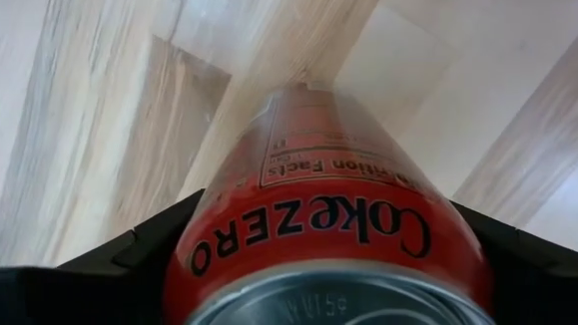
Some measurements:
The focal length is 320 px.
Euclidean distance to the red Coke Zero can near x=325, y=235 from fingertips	2 inches.
